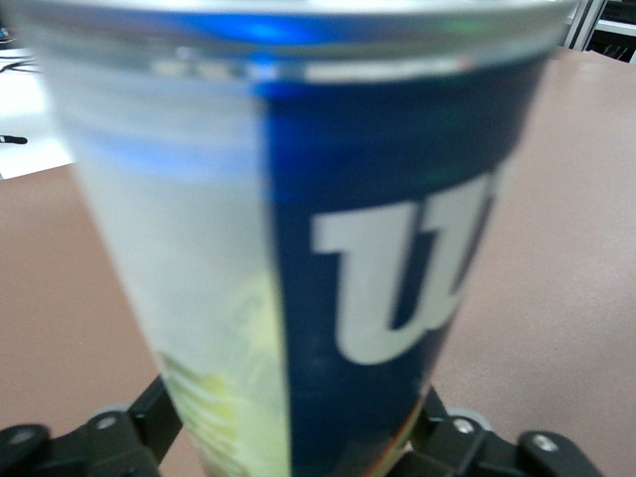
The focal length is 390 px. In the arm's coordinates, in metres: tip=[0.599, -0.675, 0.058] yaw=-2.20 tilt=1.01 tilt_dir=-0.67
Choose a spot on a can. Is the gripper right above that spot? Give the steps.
Can: at (299, 248)
Spot straight below the gripper: (296, 388)
Error right in the picture ≈ 0.000 m
Error up in the picture ≈ -0.016 m (measured parallel to the ground, though from here the point appears above the landing spot)
Picture right, in the arm's axes = (cos(yaw), sin(yaw)) = (cos(-2.20), sin(-2.20)) = (-0.589, -0.808)
Picture up, in the arm's axes = (-sin(yaw), cos(yaw)) = (0.808, -0.589)
Move = error right × picture right + error up × picture up = 0.000 × (-0.589, -0.808) + (-0.016) × (0.808, -0.589) = (-0.013, 0.009) m
New position = tip + move = (0.599, -0.675) + (-0.013, 0.009) = (0.586, -0.666) m
Distance to move = √((-0.013)² + 0.009²) = 0.016 m
Lined up (within 0.02 m)? 0.016 < 0.02, so yes
